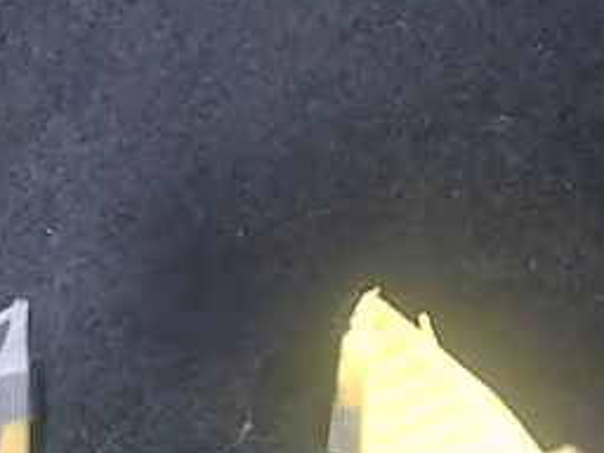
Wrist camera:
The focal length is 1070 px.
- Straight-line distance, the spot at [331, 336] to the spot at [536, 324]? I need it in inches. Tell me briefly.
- The spot at [331, 336] and the spot at [536, 324] are 1.2 in apart.
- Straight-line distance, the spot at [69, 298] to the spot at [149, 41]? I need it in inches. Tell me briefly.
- The spot at [69, 298] and the spot at [149, 41] are 1.5 in apart.
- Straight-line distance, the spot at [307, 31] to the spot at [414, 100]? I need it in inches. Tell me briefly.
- The spot at [307, 31] and the spot at [414, 100] are 0.7 in apart.
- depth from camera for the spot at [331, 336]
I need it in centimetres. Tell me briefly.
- The depth of the spot at [331, 336] is 15.8 cm.
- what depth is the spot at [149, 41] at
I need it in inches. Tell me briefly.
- Relative to the camera, the spot at [149, 41] sits at a depth of 5.4 in.
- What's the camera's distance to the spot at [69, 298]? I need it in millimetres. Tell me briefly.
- Along the camera's viewing axis, the spot at [69, 298] is 149 mm out.
